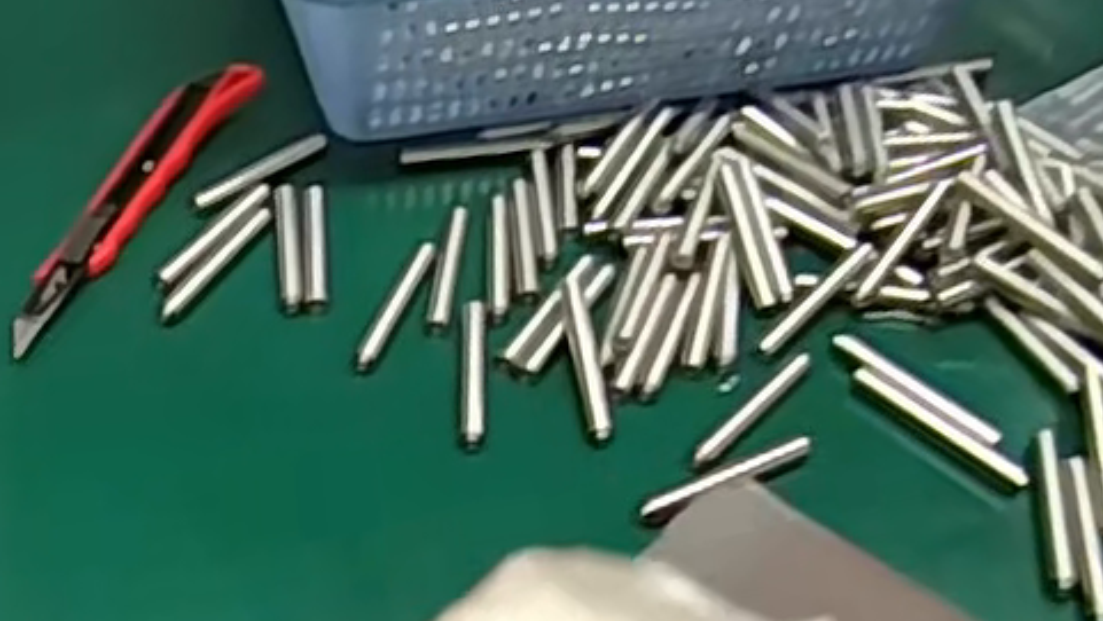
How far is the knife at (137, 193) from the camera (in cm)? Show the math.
Opposite edges: (256, 64), (12, 357)
Real size across the line of sight ≈ 13.1 cm
Size in the image = sqrt((256 - 12)^2 + (357 - 64)^2) = 381 px
Focal length ≈ 1530 px
Distance from the camera = focal length * real size / size in the image = 1530 * 13.1 / 381 = 52.6 cm
